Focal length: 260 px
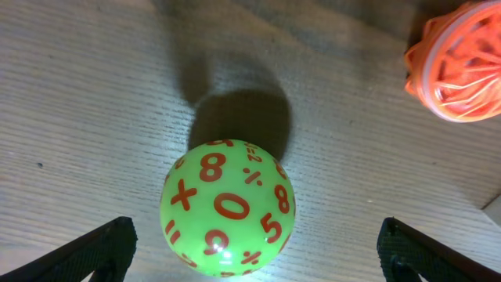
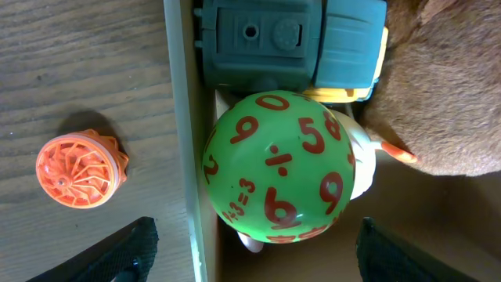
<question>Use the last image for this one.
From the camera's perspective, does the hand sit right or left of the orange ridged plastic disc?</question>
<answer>right</answer>
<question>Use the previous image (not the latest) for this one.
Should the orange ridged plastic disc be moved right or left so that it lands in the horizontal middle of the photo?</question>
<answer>left</answer>
